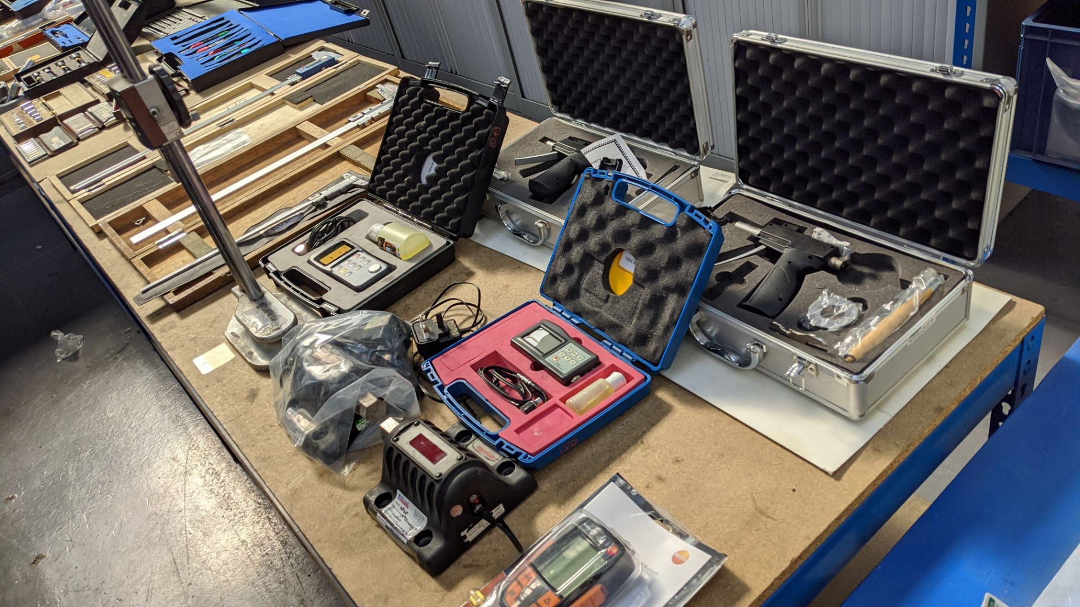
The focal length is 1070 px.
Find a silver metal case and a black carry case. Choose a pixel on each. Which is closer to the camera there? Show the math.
Silver metal case: pixel (915, 336), depth ≈ 125.3 cm
Black carry case: pixel (408, 193), depth ≈ 171.8 cm
Compare the depths: 125.3 < 171.8
Closer: silver metal case
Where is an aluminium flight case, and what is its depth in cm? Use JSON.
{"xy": [863, 190], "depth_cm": 140.6}
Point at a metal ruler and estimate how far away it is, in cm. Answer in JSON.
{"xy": [283, 162], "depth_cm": 193.5}
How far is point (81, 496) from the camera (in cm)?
221.3
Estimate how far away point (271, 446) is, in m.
1.405
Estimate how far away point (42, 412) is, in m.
2.461
